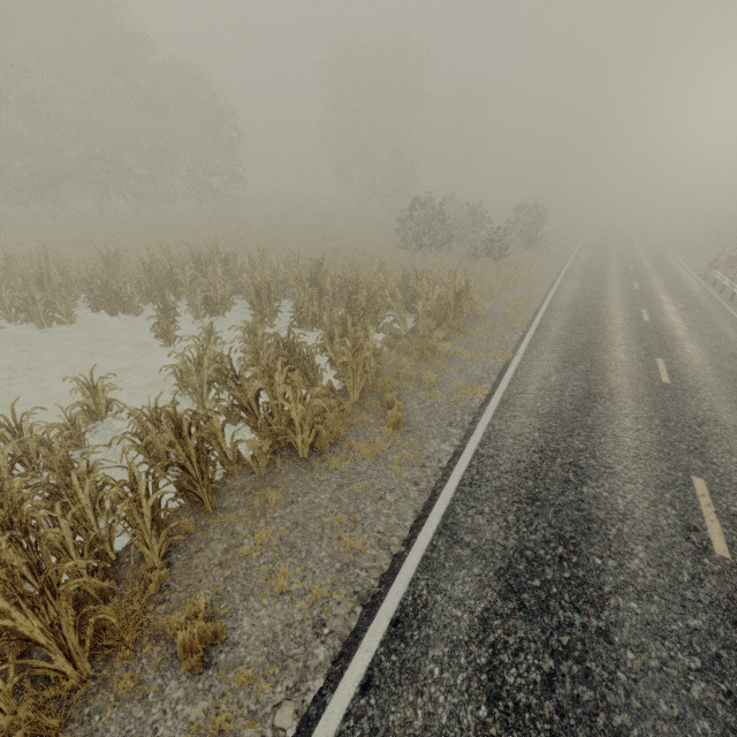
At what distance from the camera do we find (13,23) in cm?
2156

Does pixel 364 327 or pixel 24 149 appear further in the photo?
pixel 24 149

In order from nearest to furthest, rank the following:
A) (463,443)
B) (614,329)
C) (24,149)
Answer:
(463,443)
(614,329)
(24,149)

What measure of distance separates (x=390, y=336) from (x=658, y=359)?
793cm

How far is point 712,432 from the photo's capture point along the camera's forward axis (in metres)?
7.70

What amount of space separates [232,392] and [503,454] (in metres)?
5.12

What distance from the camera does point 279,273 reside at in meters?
14.1

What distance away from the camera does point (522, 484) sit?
6.14m

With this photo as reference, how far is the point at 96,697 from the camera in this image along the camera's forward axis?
3570mm

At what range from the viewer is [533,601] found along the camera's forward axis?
439 cm

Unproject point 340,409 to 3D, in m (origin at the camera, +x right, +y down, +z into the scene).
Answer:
(-0.58, 0.84, 7.55)

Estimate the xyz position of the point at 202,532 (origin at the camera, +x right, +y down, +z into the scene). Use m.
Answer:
(-2.32, 2.29, 5.14)

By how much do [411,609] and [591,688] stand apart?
1853 millimetres

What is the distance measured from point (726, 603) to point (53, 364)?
15.0 metres

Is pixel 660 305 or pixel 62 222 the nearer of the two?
pixel 660 305

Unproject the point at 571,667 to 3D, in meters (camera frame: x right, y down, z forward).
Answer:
(2.09, 3.08, 3.80)

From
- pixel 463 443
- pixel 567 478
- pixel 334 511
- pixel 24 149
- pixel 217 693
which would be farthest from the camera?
pixel 24 149

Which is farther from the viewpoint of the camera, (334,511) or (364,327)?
(364,327)

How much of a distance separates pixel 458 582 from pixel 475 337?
8.94 meters

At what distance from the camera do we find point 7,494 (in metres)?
3.67
